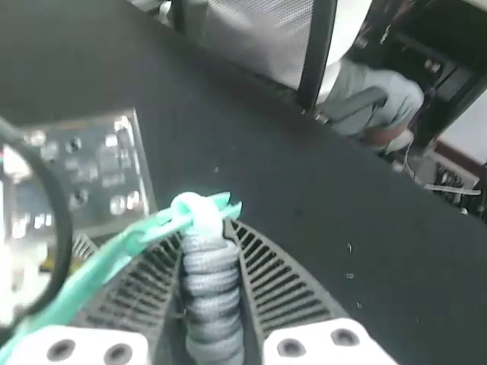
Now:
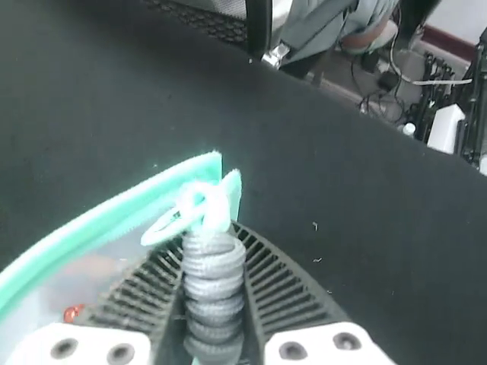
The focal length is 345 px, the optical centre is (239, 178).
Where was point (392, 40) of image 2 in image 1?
[407, 147]
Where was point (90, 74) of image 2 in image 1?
[172, 96]
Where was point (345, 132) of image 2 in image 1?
[378, 182]
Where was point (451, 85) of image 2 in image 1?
[461, 194]
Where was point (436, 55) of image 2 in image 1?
[447, 167]
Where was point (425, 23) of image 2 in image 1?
[439, 138]
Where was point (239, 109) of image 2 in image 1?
[289, 146]
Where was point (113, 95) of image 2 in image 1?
[188, 115]
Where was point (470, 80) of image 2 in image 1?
[479, 192]
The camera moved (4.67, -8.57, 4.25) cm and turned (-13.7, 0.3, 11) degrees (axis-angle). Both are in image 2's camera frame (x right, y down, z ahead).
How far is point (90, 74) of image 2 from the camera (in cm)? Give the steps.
Match in image 1: (172, 96)
Lens distortion: small
Corrected for the turn = (172, 96) rotated by (13.7, -0.3, -11) degrees = (140, 19)
Disparity in y = 19 - 74 = -55 px
Pixels from centre = 19 - 178 = -159 px
Depth = (focal length × move down - pixels from centre × move ahead) / disparity = (345 × (-8.57) - (-159) × 4.25) / (-55) = (-2956.65 - (-675.75)) / (-55) = -2280.9 / (-55) = 41.5 cm
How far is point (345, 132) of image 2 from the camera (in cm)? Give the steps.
Match in image 1: (378, 182)
Lens distortion: small
Corrected for the turn = (378, 182) rotated by (13.7, -0.3, -11) degrees = (371, 71)
Disparity in y = 71 - 132 = -61 px
Pixels from centre = 71 - 178 = -107 px
Depth = (focal length × move down - pixels from centre × move ahead) / disparity = (345 × (-8.57) - (-107) × 4.25) / (-61) = (-2956.65 - (-454.75)) / (-61) = -2501.9 / (-61) = 41.0 cm
